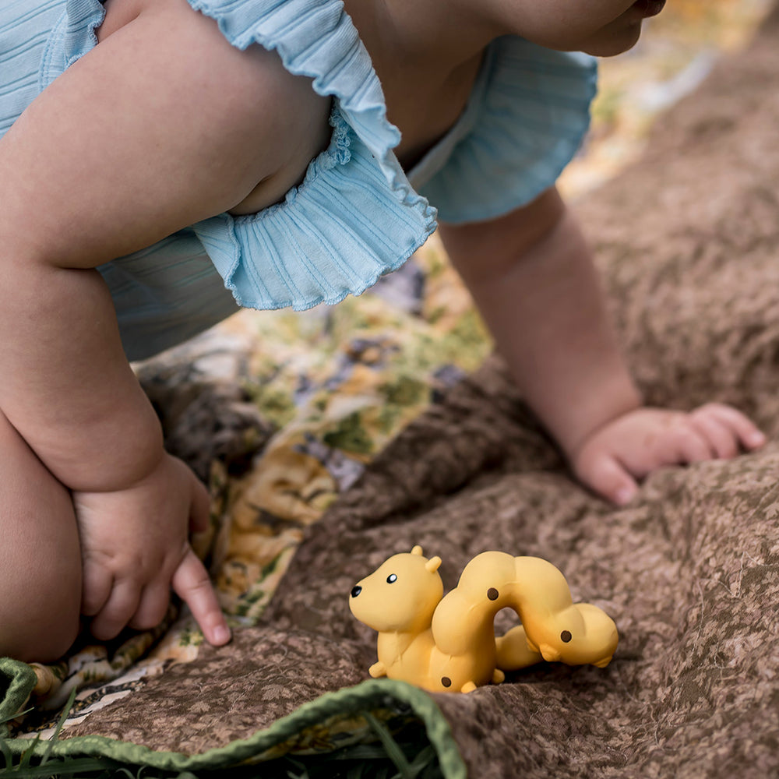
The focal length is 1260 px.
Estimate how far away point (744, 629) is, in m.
0.591
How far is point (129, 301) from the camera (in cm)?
73.5
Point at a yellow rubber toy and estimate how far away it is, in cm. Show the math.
Position in the image: (468, 618)
Opposite edges: (351, 611), (615, 625)
Size in the image = √((615 - 351)² + (625 - 611)²) = 264 px
Real size ≈ 12.5 cm
Depth = focal length · real size / size in the image = 1260 · 12.5 / 264 = 59.7 cm
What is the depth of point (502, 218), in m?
0.863
